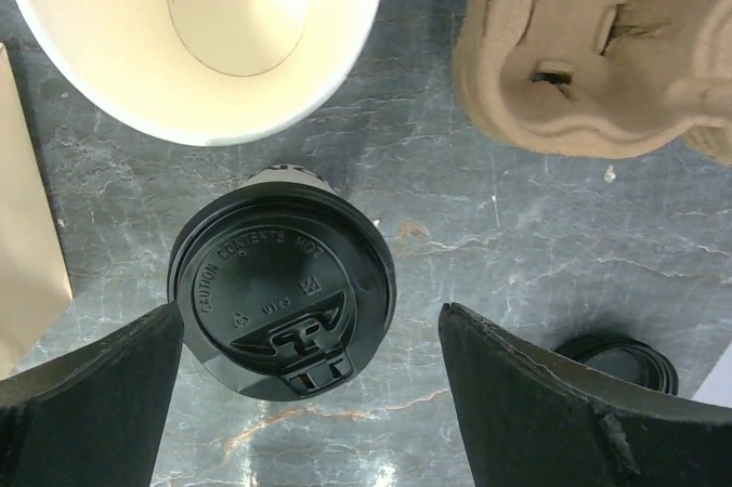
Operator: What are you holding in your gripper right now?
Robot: I don't appear to be holding anything, as my fingers are open.
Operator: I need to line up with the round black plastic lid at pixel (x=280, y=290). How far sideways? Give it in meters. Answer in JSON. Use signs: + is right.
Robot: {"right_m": -0.011}
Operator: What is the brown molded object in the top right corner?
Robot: It looks like a molded cardboard drink carrier.
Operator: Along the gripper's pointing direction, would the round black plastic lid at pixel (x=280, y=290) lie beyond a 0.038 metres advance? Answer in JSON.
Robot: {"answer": false}
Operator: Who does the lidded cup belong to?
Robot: I can't tell from the photo who owns it.
